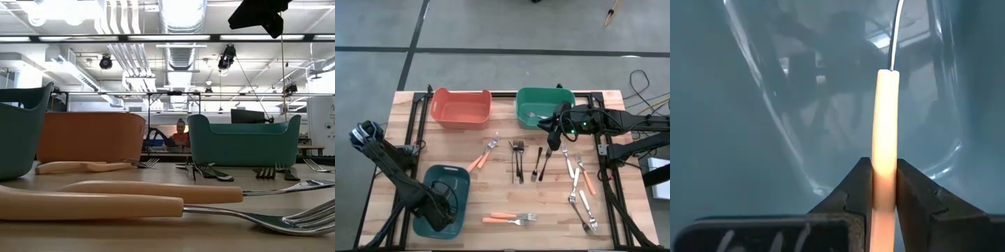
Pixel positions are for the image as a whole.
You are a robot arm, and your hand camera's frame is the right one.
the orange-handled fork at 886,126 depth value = 87 millimetres
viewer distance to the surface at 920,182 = 75 millimetres
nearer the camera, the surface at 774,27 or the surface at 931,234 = the surface at 931,234
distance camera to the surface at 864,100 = 179 millimetres
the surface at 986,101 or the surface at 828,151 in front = the surface at 986,101
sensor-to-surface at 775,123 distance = 179 millimetres
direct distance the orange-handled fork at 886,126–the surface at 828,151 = 115 millimetres
